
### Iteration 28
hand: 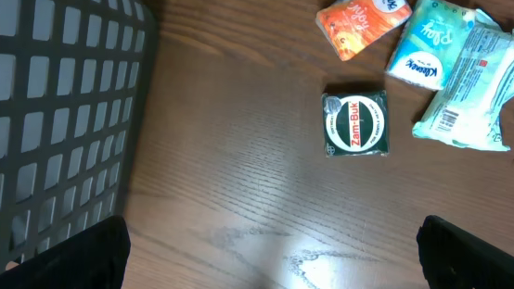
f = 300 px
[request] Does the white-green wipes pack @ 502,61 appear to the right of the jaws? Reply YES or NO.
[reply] YES.
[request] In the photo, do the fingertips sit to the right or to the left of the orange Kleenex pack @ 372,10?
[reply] Left.
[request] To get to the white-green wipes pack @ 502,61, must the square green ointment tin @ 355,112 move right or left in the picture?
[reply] Right.

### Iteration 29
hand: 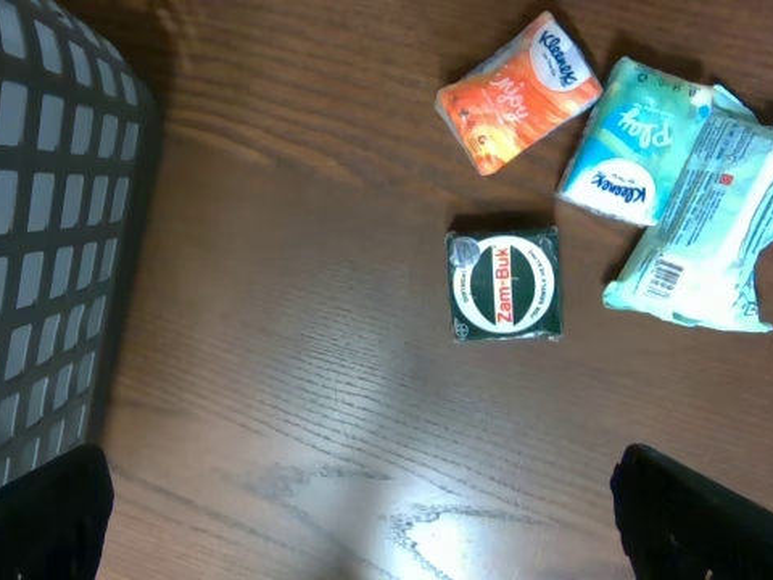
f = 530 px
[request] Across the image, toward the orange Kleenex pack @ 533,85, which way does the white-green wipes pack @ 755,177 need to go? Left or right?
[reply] Left.
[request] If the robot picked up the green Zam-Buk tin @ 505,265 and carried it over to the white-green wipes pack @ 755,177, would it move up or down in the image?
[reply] Up.
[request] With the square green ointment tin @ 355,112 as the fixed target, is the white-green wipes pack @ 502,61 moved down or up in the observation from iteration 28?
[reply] Down.
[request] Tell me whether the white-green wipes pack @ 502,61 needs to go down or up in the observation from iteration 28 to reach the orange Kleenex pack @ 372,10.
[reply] Up.
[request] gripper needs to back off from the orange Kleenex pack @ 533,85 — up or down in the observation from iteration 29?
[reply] Down.
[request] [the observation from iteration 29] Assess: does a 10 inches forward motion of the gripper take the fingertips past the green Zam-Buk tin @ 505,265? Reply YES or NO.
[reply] YES.
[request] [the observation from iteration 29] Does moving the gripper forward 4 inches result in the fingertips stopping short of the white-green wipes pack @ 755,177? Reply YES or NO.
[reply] YES.
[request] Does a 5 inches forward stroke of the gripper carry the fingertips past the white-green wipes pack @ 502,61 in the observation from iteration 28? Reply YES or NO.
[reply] NO.
